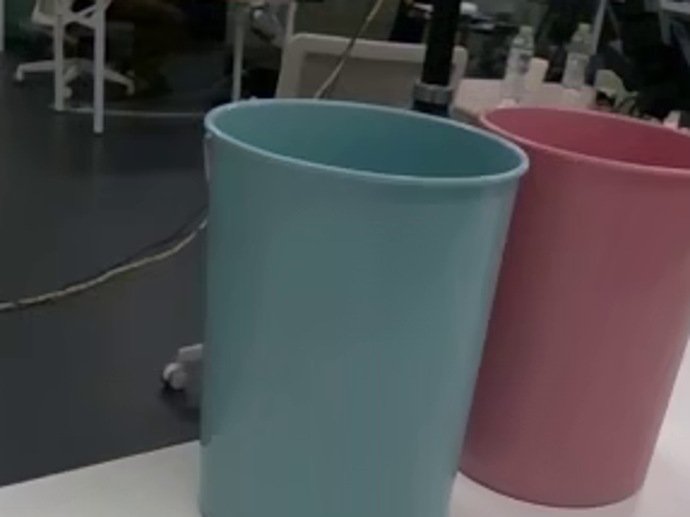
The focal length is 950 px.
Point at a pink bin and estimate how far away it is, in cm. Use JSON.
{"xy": [609, 253], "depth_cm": 52.4}
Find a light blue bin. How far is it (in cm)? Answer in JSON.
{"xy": [349, 292], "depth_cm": 43.3}
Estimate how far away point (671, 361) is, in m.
0.589
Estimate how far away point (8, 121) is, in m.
5.000
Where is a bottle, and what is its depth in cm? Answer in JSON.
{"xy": [522, 51], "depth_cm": 267.4}
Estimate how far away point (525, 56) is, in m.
2.686
